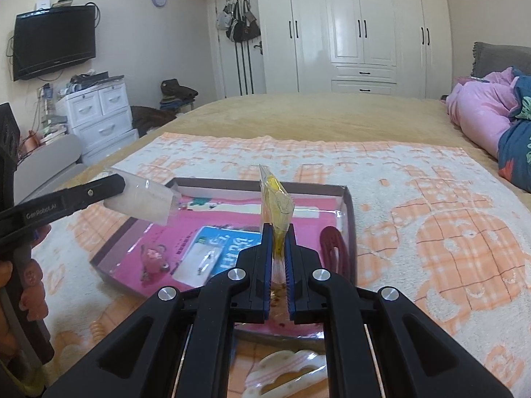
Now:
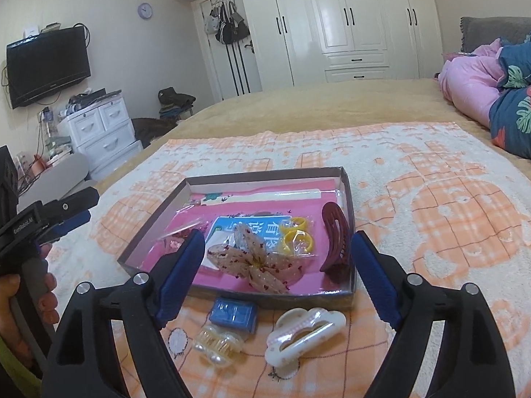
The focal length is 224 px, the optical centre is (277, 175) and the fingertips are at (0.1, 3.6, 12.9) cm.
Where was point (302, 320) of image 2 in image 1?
[287, 362]
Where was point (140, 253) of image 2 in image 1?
[115, 255]
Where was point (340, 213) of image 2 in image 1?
[341, 240]
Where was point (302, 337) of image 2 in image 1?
[286, 381]
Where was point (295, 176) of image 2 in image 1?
[293, 190]
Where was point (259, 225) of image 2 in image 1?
[247, 242]
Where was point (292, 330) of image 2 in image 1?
[275, 372]
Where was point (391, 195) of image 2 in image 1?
[396, 222]
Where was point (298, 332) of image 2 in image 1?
[282, 375]
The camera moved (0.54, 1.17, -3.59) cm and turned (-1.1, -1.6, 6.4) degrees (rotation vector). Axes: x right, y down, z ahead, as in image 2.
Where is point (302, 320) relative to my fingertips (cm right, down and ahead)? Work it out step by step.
Match in image 1: (287, 362)
Lens distortion: too large to triangulate
Depth ≈ 16.1 cm
Right of the camera ≈ 2.1 cm
Down from the camera ≈ 12.3 cm
From the fingertips = (right, down, depth) − fingertips = (2.1, 12.3, 16.1) − (0.1, 3.6, 12.9) = (2.0, 8.7, 3.2) cm
Would the fingertips close on that exact spot? no
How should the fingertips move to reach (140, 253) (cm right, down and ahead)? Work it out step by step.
Match in image 1: (115, 255)
Lens distortion: too large to triangulate
Depth ≈ 27.7 cm
Right of the camera ≈ -20.8 cm
Down from the camera ≈ 11.8 cm
From the fingertips = (right, down, depth) − fingertips = (-20.8, 11.8, 27.7) − (0.1, 3.6, 12.9) = (-20.9, 8.2, 14.8) cm
Would the fingertips close on that exact spot? no
